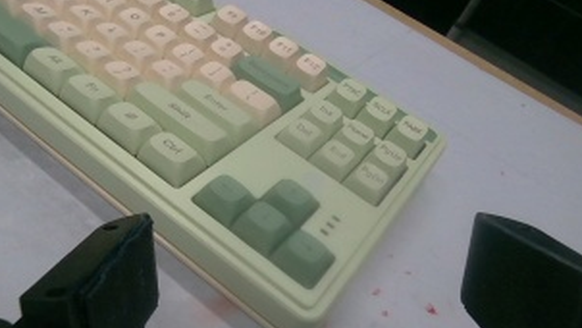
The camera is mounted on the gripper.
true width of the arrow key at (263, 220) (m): 0.017
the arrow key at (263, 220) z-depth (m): 0.157
